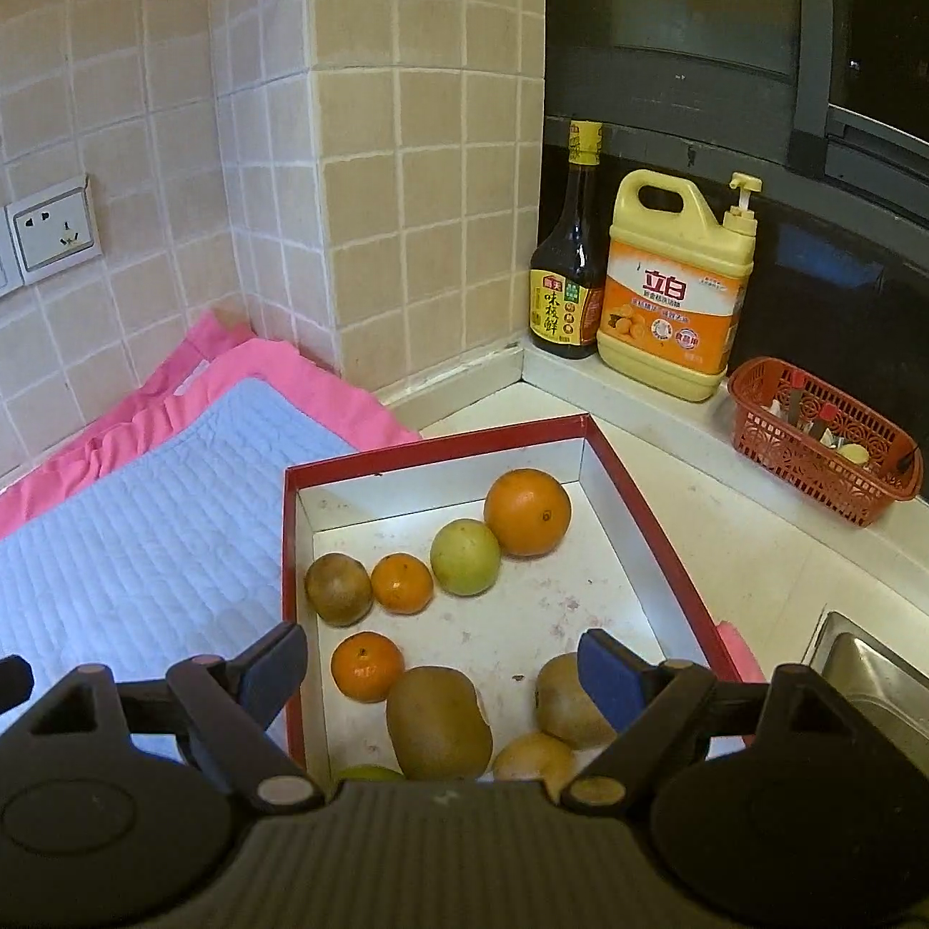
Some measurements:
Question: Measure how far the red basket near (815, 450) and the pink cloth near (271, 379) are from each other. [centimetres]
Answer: 48.6 centimetres

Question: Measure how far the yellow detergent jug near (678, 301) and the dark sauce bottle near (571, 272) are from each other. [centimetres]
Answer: 11.8 centimetres

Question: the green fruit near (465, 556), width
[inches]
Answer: 1.8 inches

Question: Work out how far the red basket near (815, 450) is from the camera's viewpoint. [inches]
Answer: 14.4 inches

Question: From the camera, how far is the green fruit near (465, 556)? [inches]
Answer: 12.8 inches

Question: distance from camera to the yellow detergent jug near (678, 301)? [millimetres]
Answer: 448 millimetres

